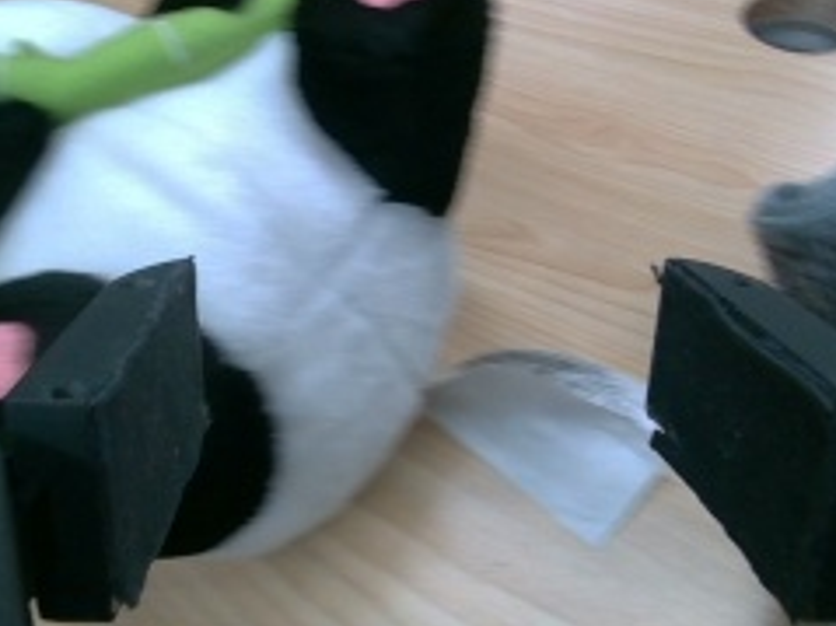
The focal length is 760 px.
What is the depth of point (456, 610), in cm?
19.6
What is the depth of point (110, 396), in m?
0.068
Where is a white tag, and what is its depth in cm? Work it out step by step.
Position in the image: (554, 431)
Endpoints: (482, 357), (648, 490)
Size in pixels = √((648 - 482)² + (490 - 357)²) = 213 px
True size ≈ 5.8 cm
Distance from the camera = focal length × true size / size in pixels = 760 × 5.8 / 213 = 20.7 cm
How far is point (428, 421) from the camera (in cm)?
23.2
